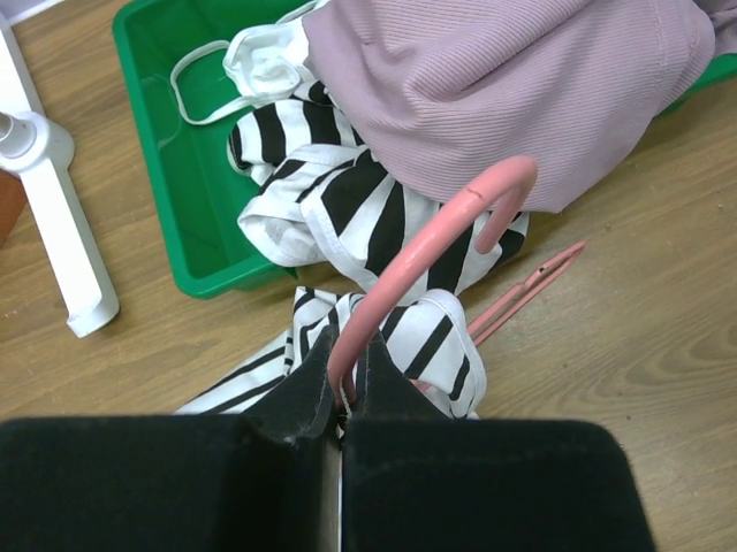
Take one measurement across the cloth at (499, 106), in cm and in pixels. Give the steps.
Physical span: about 16.5 cm
Opposite edges: (337, 106), (667, 106)
Span in pixels = 667 - 337 = 330 px
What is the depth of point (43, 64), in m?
0.431
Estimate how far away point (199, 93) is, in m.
0.384
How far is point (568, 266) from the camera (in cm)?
30.2
